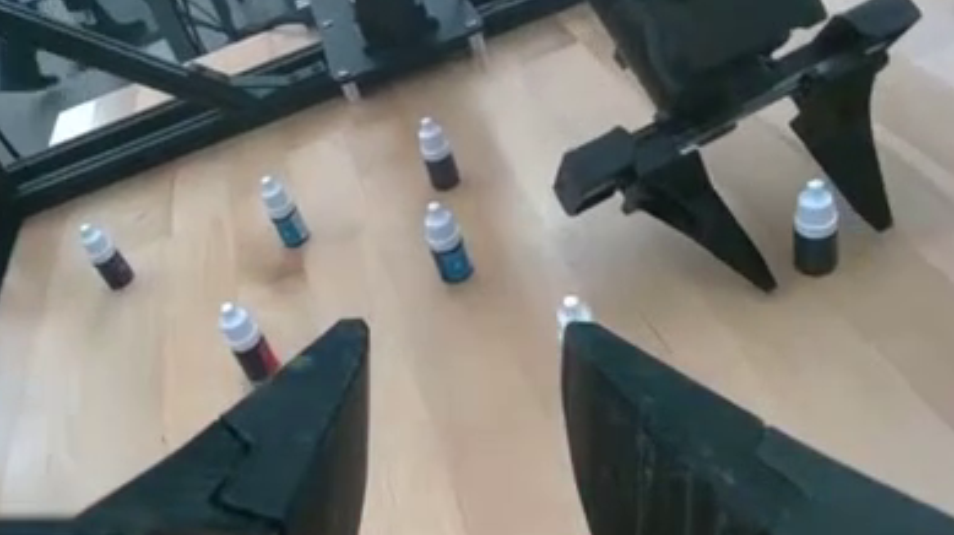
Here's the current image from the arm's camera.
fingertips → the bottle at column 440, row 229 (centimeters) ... 31.5
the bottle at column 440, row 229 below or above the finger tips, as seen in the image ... above
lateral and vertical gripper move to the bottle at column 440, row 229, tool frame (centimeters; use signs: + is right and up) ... 1.1, -8.9
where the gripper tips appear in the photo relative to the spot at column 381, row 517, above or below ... above
